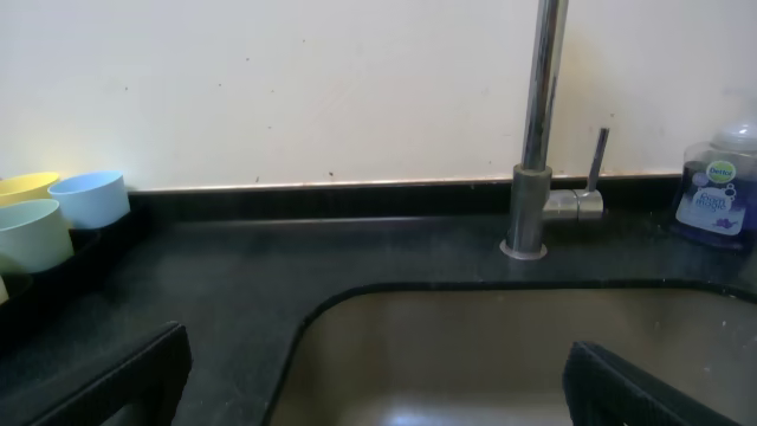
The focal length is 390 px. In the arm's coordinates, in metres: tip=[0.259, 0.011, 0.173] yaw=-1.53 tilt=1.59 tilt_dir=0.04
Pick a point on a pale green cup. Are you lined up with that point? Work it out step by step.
Pale green cup: at (36, 240)
Going straight down, the gripper lands: below the picture
Offset right in the picture ≈ -0.356 m
Offset up in the picture ≈ 0.252 m
Picture right, in the arm's axes = (cos(yaw), sin(yaw)) = (cos(-1.53), sin(-1.53)) = (0.041, -0.999)
Picture up, in the arm's axes = (-sin(yaw), cos(yaw)) = (0.999, 0.041)
Move = offset right × picture right + offset up × picture up = -0.356 × (0.041, -0.999) + 0.252 × (0.999, 0.041) = (0.237, 0.366) m
Goal = tip + move = (0.259, 0.011) + (0.237, 0.366) = (0.496, 0.377) m
Length of the move = √(0.237² + 0.366²) = 0.436 m
Lined up (within 0.02 m)? 0.436 ≥ 0.02, so no
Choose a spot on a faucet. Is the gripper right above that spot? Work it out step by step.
Faucet: at (539, 205)
Going straight down, the gripper lands: below the picture
Offset right in the picture ≈ 0.153 m
Offset up in the picture ≈ 0.296 m
Picture right, in the arm's axes = (cos(yaw), sin(yaw)) = (cos(-1.53), sin(-1.53)) = (0.041, -0.999)
Picture up, in the arm's axes = (-sin(yaw), cos(yaw)) = (0.999, 0.041)
Move = offset right × picture right + offset up × picture up = 0.153 × (0.041, -0.999) + 0.296 × (0.999, 0.041) = (0.302, -0.141) m
Goal = tip + move = (0.259, 0.011) + (0.302, -0.141) = (0.561, -0.130) m
Length of the move = √(0.302² + (-0.141)²) = 0.333 m
Lined up (within 0.02 m)? 0.333 ≥ 0.02, so no
